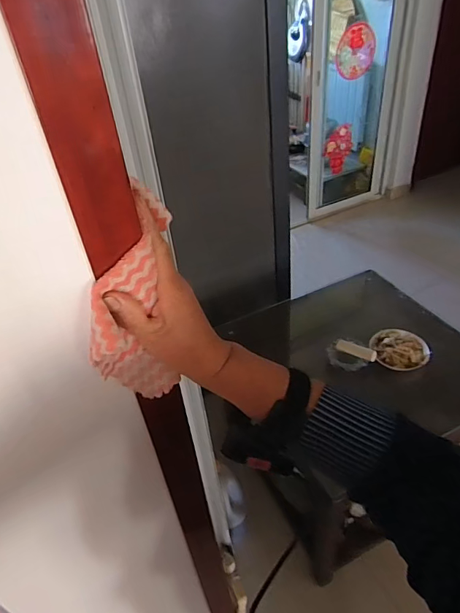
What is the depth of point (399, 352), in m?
1.290
